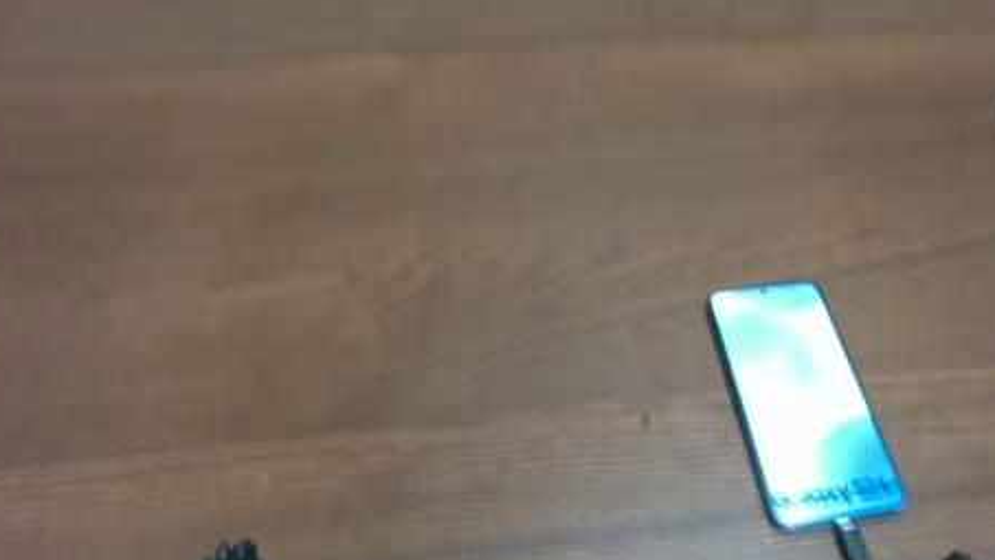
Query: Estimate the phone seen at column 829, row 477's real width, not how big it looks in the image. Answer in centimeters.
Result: 7.7 centimeters
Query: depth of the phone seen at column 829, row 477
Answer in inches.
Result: 15.3 inches
